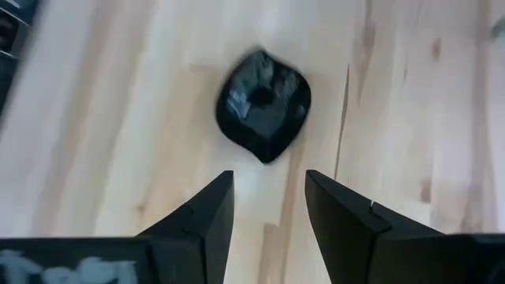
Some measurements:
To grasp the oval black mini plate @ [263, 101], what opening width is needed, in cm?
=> My estimate is 8.0 centimeters.
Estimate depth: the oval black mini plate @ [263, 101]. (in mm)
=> Roughly 224 millimeters.
